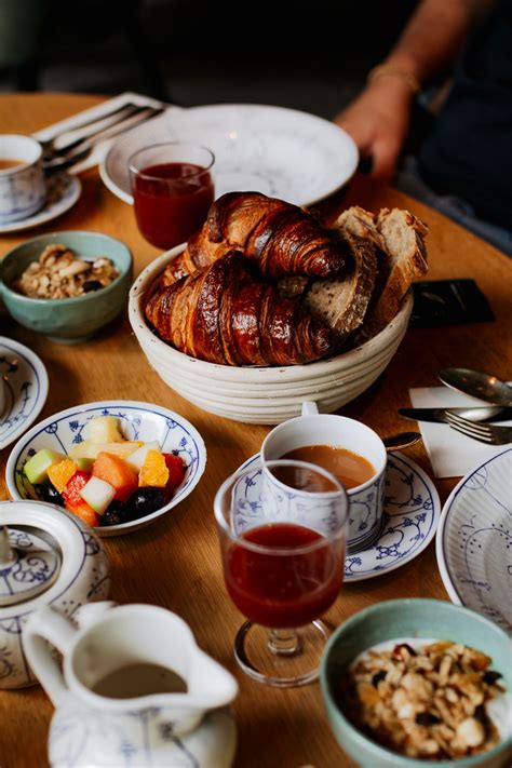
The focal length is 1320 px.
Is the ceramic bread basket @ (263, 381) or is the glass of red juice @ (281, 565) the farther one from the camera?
the ceramic bread basket

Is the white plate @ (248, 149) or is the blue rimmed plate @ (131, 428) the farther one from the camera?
the white plate

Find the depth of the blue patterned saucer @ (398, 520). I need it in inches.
approx. 34.9 in

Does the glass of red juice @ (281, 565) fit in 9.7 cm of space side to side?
yes

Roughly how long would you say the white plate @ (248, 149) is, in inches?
approx. 9.5 in

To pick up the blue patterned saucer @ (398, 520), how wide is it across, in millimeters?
approx. 130 mm

